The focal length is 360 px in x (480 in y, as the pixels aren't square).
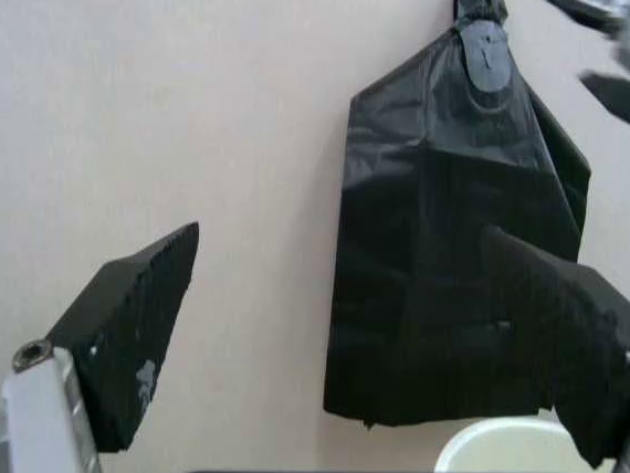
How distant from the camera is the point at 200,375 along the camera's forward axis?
0.469 meters

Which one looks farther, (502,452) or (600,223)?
(600,223)

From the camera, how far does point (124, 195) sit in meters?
0.421

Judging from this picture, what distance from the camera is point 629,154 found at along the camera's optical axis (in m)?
0.522

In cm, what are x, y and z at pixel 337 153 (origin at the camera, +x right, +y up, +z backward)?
(2.9, 7.9, -45.4)

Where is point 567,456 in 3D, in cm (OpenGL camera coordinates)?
(26.0, -17.0, -37.1)

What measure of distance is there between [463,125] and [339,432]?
347 millimetres

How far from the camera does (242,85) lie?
1.390ft

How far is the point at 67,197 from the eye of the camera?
0.412m

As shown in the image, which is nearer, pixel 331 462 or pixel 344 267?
pixel 344 267

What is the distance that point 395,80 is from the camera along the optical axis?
0.416 metres

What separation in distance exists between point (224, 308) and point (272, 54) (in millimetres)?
243

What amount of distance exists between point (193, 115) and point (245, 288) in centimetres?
17.1

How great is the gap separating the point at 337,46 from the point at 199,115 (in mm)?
176

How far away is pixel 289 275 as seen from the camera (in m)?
0.467

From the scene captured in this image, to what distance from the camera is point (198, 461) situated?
48.7 cm

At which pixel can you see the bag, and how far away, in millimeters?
(457, 245), 409 millimeters
